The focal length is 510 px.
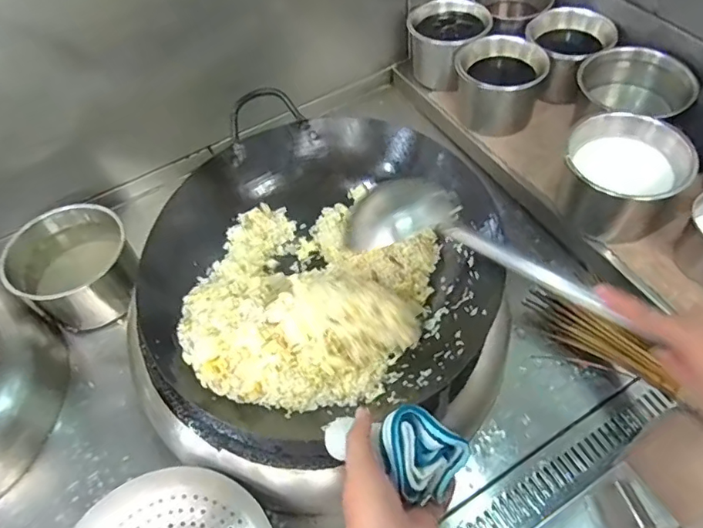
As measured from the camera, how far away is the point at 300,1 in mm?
918

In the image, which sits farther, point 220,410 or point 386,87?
point 386,87

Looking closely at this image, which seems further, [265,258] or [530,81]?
[530,81]

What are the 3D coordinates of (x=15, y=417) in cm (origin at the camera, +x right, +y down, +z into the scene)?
(-45.1, 20.6, 71.6)

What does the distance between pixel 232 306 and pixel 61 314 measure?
0.340m

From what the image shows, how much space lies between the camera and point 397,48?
1047mm

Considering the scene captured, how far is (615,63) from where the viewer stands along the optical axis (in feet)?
2.698

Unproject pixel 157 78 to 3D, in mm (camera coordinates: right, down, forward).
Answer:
(-331, -318, 900)

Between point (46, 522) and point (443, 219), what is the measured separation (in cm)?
65.2

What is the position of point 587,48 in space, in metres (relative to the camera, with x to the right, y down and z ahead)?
(0.433, -0.394, 0.921)

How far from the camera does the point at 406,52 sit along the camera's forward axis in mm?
1039

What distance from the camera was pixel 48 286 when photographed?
2.716ft

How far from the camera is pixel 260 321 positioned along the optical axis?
2.014ft

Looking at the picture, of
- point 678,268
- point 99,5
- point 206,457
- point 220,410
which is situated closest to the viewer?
point 220,410

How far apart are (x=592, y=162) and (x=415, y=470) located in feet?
1.691

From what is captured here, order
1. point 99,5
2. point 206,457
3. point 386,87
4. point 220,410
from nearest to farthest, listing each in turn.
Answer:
point 220,410 < point 206,457 < point 99,5 < point 386,87

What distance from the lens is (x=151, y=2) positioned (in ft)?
2.758

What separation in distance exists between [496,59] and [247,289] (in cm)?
59.9

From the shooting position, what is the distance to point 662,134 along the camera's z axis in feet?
2.375

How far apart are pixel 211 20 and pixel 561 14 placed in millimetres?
618

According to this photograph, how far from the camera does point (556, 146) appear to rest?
875mm

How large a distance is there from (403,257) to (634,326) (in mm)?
294
